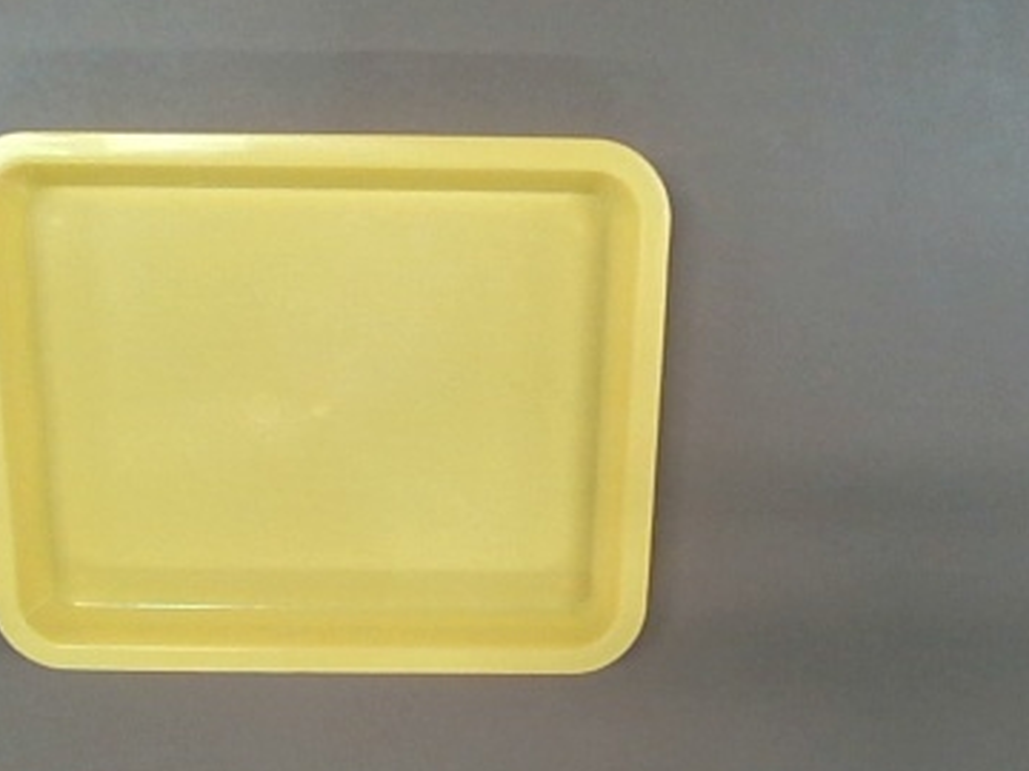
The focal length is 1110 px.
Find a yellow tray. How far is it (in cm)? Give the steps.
Location: (318, 389)
Endpoints: (308, 670), (312, 139)
Span in pixels = sqrt((312 - 308)**2 + (670 - 139)**2) = 531 px
Real span ~ 26.0 cm
Distance = focal length * real span / span in pixels = 1110 * 26.0 / 531 = 54.4 cm
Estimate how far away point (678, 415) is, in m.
0.559
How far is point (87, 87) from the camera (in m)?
0.524
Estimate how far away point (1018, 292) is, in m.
0.543
